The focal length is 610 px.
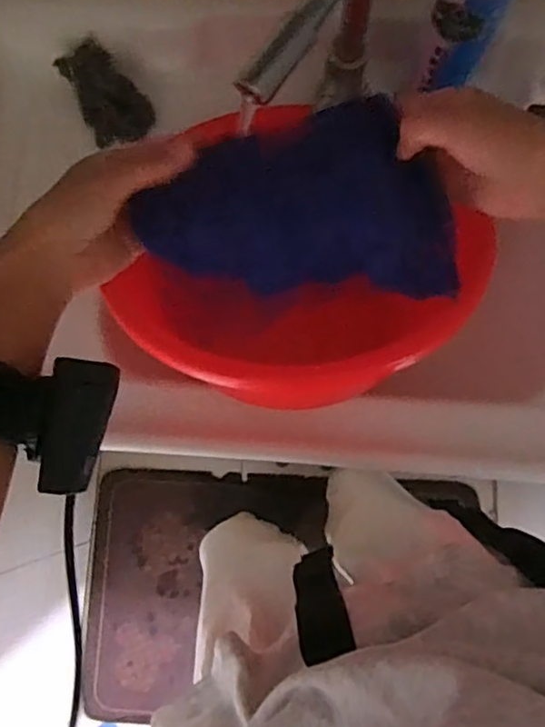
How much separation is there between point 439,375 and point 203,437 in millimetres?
248

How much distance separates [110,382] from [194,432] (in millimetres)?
283

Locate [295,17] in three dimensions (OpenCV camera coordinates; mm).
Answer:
(16, -238, 412)

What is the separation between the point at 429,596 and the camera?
38.6 cm

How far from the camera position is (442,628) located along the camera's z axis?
0.314 metres

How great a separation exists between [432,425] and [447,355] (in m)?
0.073

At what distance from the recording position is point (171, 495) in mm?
1263

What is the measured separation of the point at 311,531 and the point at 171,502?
29.0 centimetres

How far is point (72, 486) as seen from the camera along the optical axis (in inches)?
12.39

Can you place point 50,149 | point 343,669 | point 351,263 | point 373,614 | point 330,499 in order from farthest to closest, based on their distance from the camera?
point 330,499 → point 50,149 → point 351,263 → point 373,614 → point 343,669

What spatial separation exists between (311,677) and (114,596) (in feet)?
3.396

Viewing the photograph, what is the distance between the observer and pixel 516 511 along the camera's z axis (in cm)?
114.2

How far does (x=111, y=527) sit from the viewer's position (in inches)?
49.20

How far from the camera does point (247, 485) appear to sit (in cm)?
128.0

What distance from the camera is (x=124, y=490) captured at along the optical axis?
49.45 inches

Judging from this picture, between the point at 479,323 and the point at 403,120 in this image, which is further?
the point at 479,323

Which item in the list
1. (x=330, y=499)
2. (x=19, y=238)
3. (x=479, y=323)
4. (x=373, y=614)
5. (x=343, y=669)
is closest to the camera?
(x=343, y=669)

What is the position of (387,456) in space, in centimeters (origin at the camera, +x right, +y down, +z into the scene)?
(11.7, 9.5, 63.6)

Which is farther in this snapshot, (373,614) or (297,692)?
(373,614)

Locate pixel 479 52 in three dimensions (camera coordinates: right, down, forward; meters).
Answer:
(0.188, -0.283, 0.553)

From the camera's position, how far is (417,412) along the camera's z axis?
63.9cm

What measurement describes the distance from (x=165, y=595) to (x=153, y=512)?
16.2 centimetres
